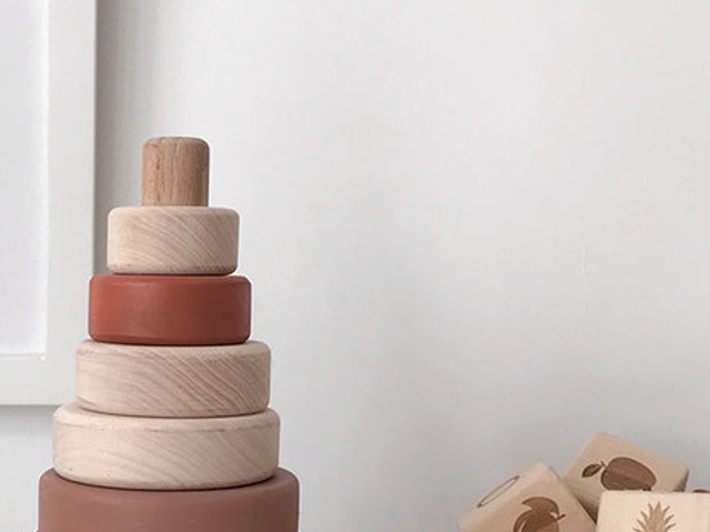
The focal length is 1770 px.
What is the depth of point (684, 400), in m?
0.657
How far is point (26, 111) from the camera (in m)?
0.631
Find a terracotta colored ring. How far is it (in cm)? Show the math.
Position in the image: (168, 522)
Endpoints: (39, 522), (297, 522)
Size in the image = 297 − 39 = 258 px
Real size ≈ 7.0 cm
Distance = focal length × real size ÷ size in the image = 1770 × 7.0 ÷ 258 = 48.0 cm
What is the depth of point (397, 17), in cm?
64.3
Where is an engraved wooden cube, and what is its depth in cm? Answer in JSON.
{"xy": [532, 531], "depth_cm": 55.7}
